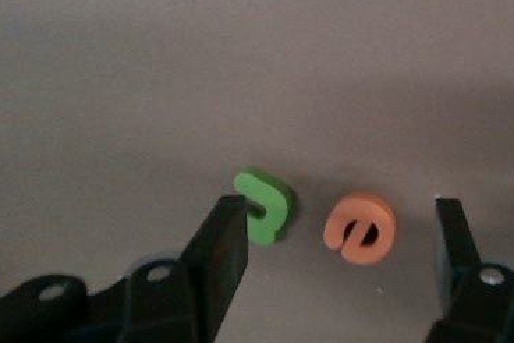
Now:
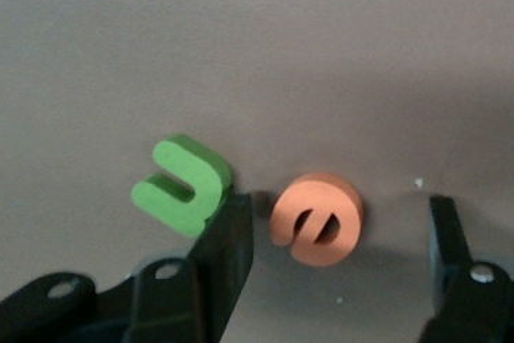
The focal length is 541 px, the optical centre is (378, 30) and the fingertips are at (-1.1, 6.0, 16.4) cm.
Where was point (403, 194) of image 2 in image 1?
[425, 203]
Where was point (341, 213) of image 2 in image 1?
[378, 222]
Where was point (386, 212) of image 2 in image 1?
[413, 219]
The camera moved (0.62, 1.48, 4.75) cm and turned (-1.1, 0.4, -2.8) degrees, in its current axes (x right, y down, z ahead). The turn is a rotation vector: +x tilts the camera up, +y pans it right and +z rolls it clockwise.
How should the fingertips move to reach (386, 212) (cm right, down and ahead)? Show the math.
Same point in image 1: (413, 219)
Lens distortion: small
With the camera's turn undone = (413, 219) rotated by (1.1, -0.4, 2.8) degrees = (400, 209)
Parallax in x = 400 - 386 = 14 px
Pixels from centre = 400 - 378 = 22 px
Depth = (focal length * move right - pixels from centre * move ahead) / parallax = (541 * 0.62 - 22 * 4.75) / 14 = (335.42 - 104.5) / 14 = 230.92 / 14 = 16.5 cm
Right of the camera = (x - centre x) * depth / focal length = (386 - 378) * 16.5 / 541 = 0.2 cm
Down from the camera = (y - centre y) * depth / focal length = (212 - 30) * 16.5 / 541 = 5.6 cm
From the fingertips = (right, down, depth) - fingertips = (0.2, 5.6, 16.5) - (-1.1, 6.0, 16.4) = (1.3, -0.4, 0.1) cm
Between the fingers? yes
